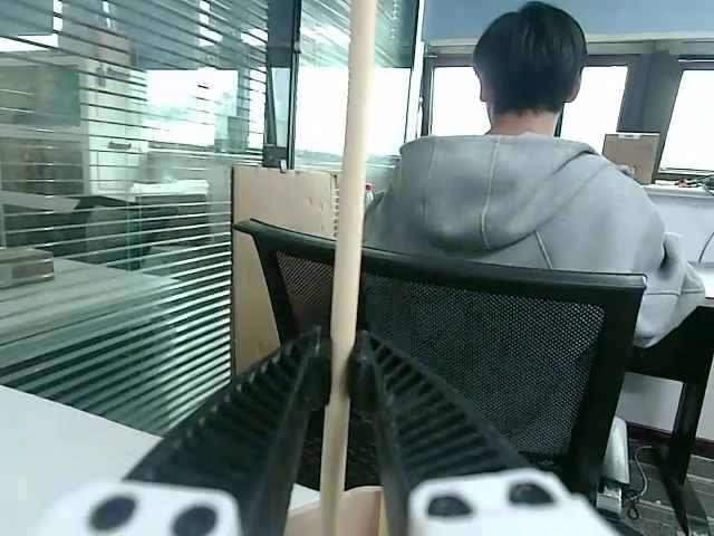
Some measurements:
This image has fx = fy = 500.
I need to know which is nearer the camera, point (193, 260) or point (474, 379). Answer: Point (474, 379).
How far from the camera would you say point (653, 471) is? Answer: About 1.763 m.
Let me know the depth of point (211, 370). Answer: About 1.195 m.
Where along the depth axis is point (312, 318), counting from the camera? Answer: About 0.718 m.
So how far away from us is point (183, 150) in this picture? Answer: About 1.089 m.
